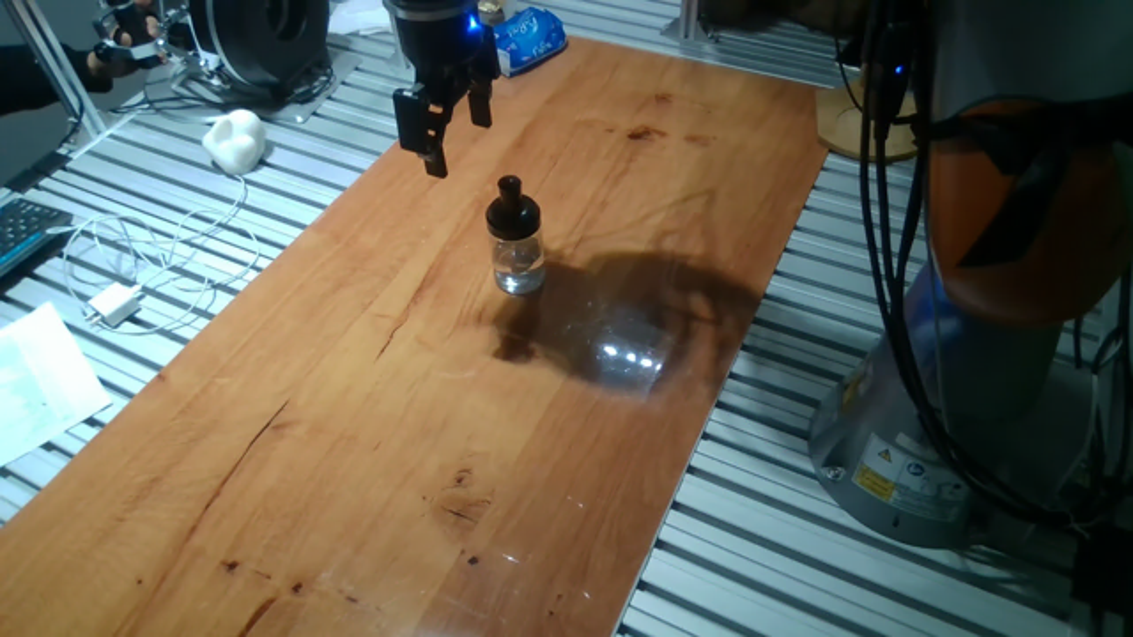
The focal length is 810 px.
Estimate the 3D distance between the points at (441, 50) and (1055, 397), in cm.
58.8
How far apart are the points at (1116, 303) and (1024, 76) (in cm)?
15.4
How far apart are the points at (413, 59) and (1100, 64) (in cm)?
52.5
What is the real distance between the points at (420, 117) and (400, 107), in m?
0.020
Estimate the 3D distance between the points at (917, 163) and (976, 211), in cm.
5.4
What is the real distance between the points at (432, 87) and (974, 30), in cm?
45.2
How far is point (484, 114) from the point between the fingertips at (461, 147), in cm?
4.5
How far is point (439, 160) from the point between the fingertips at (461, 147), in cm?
5.5
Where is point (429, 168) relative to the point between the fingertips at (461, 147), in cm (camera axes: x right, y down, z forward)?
-2.6, 2.9, -4.0
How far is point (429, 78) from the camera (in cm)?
73.8
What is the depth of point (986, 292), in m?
0.506
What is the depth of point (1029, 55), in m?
0.451
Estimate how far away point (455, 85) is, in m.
0.758
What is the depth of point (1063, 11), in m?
0.437
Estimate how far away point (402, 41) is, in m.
0.728
